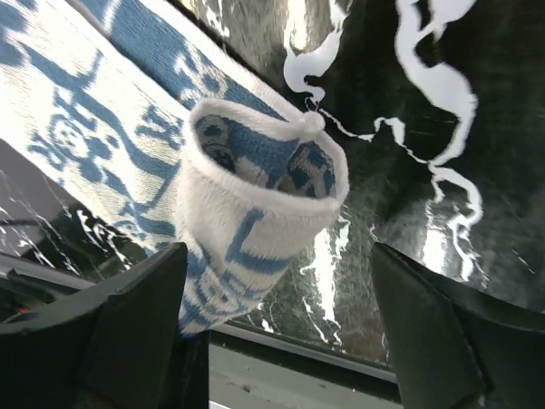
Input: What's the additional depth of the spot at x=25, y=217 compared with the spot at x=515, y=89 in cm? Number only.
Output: 19.2
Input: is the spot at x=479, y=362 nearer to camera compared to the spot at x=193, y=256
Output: Yep.
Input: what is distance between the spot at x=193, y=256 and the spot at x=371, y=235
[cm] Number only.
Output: 7.8
